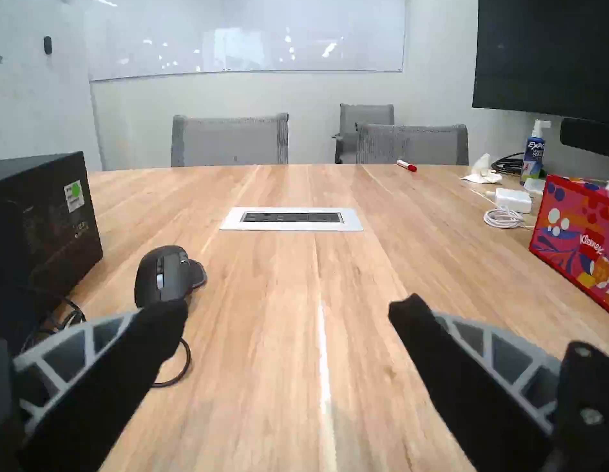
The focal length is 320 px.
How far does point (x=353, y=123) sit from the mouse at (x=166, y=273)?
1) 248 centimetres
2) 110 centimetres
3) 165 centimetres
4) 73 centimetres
1
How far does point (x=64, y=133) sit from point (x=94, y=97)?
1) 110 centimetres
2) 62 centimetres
2
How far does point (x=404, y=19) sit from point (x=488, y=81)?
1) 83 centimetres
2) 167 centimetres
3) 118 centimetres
2
